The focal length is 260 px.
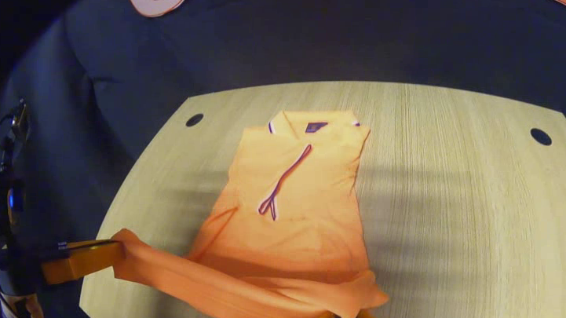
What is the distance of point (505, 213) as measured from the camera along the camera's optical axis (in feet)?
0.829

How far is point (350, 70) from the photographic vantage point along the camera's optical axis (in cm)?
56.7

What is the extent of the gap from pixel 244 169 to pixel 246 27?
1.274 feet

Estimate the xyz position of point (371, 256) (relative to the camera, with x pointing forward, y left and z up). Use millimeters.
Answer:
(279, -109, -137)

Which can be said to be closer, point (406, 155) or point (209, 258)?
point (209, 258)

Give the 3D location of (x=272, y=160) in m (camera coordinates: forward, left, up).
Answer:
(0.450, 0.018, -0.003)

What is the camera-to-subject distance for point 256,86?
0.714 metres

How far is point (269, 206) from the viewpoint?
37.4 cm

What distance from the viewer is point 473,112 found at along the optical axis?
0.423 meters

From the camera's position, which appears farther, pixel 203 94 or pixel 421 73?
pixel 203 94

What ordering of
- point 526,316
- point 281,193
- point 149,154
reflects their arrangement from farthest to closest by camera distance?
point 149,154 → point 281,193 → point 526,316

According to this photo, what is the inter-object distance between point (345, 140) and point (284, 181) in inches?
5.34

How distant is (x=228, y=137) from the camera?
22.07 inches

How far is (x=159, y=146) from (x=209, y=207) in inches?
13.64

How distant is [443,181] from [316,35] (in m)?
0.434

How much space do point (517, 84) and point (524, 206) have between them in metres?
0.368

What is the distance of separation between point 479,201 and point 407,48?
0.387 m

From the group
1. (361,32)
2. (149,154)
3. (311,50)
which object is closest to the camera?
(361,32)

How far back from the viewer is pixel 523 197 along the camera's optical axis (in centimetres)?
25.8

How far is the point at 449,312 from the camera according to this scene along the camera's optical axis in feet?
0.623

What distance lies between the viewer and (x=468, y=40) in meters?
0.360

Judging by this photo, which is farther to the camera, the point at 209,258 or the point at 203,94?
the point at 203,94

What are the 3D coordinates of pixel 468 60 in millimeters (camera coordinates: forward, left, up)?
(403, -370, 275)
